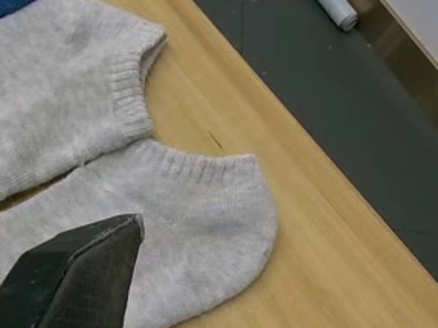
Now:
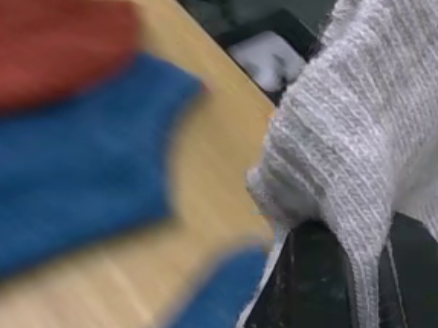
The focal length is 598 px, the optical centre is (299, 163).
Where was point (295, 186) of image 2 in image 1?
moved
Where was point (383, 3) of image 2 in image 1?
out of view
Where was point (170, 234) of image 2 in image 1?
out of view
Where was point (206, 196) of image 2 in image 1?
out of view
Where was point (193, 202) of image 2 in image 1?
out of view
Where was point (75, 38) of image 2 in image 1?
out of view
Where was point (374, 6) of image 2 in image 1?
out of view
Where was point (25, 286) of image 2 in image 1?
out of view
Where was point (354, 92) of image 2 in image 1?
out of view
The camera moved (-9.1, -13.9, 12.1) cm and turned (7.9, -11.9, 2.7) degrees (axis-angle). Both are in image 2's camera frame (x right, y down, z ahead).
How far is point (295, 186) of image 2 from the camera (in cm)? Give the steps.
Match in image 1: it moved, so can't triangulate
Depth by eye ≈ 8.6 cm
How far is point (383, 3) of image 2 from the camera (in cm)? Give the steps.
Match in image 1: out of view, so can't triangulate
Depth by eye ≈ 9.1 cm
